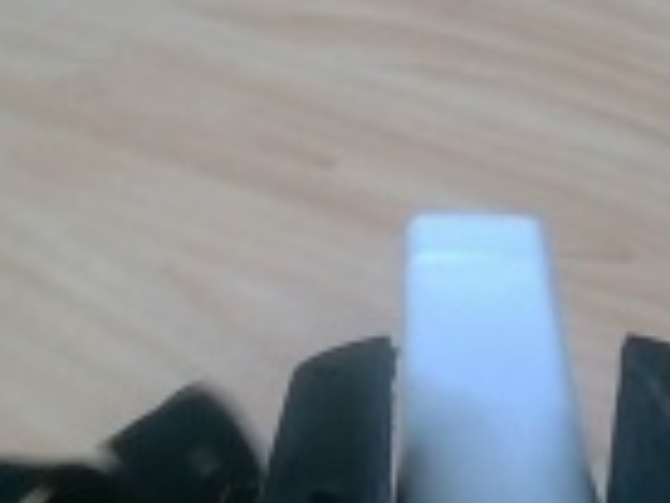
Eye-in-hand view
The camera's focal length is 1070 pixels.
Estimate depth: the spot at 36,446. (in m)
0.289 m
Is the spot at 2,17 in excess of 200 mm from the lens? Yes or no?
Yes
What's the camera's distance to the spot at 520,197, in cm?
32.2 cm
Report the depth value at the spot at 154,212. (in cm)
34.0 cm
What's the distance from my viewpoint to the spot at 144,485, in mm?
199 mm
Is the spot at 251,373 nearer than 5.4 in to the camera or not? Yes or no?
No
